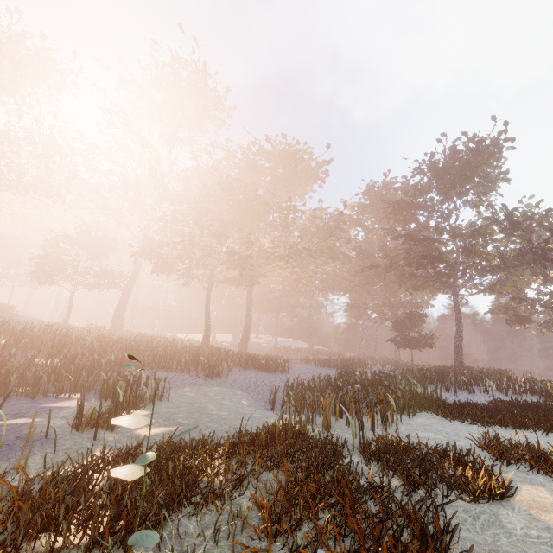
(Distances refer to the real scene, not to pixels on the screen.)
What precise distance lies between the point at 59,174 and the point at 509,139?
47.5 meters

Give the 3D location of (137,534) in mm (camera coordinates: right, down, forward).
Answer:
(-1268, 2358, 2527)

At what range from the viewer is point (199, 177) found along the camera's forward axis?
32.1 meters

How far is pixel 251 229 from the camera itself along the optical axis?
3797cm

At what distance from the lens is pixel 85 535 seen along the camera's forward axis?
3477mm

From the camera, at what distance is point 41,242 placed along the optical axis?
4947cm

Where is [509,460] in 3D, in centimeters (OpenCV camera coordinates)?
(528, 418, 627)

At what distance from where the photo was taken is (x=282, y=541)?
11.4 ft

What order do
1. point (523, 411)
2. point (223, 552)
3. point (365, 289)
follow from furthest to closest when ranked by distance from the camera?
point (365, 289) > point (523, 411) > point (223, 552)

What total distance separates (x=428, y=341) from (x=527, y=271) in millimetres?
15073

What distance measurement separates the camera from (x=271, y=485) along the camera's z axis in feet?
15.3

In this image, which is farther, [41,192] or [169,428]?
[41,192]

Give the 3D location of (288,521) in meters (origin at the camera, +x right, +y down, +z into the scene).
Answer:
(0.17, 3.60, 4.06)

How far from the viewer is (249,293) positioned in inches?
1746

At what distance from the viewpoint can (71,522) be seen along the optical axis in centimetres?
373

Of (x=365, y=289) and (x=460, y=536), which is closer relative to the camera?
(x=460, y=536)

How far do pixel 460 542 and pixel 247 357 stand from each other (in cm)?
2561

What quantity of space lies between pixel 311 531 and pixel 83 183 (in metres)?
40.2

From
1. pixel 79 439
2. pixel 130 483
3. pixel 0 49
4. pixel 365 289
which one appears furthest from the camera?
pixel 365 289

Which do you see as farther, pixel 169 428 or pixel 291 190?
pixel 291 190

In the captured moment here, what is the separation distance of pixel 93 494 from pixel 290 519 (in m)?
3.10

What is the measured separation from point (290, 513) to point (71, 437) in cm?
622

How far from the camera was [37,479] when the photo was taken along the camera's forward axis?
4.86 meters
